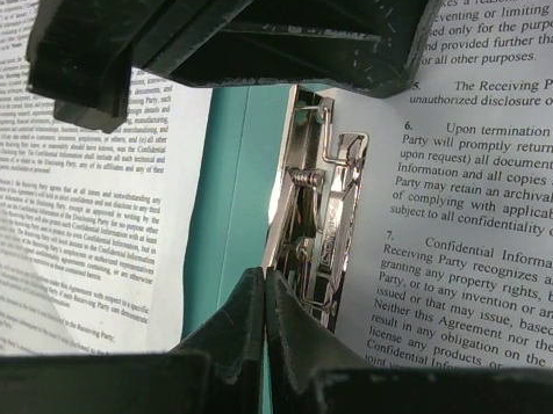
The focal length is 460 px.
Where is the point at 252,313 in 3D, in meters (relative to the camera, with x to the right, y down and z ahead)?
(-0.005, 0.024, 0.103)

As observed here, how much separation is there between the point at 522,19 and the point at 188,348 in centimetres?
12.5

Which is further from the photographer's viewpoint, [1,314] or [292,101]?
[1,314]

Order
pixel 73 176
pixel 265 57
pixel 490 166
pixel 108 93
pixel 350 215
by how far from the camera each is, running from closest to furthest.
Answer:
pixel 108 93
pixel 265 57
pixel 490 166
pixel 350 215
pixel 73 176

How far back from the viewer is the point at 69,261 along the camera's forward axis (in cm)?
22.8

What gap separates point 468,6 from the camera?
0.452 ft

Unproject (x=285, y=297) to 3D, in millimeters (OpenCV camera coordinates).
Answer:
(2, 23, 115)

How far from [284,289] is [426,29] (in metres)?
0.074

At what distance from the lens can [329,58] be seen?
122mm

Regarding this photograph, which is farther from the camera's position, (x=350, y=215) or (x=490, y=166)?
(x=350, y=215)

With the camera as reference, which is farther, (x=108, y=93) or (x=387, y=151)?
(x=387, y=151)

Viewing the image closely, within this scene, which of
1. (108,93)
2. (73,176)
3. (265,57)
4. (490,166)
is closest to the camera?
(108,93)

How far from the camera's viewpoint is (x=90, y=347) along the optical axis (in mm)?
216

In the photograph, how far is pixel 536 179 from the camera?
0.125m

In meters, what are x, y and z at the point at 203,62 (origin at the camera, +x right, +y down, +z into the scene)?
(-0.016, -0.031, 0.099)

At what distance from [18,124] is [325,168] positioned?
0.196m

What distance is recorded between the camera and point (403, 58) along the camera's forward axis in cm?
12.3

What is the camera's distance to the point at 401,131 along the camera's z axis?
145 mm

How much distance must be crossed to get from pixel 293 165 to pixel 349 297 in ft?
0.168

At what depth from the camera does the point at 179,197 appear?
0.632 ft

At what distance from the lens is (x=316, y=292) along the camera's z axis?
15.8cm

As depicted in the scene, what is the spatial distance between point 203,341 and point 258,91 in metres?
0.114

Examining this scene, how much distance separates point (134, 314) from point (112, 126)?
141 mm
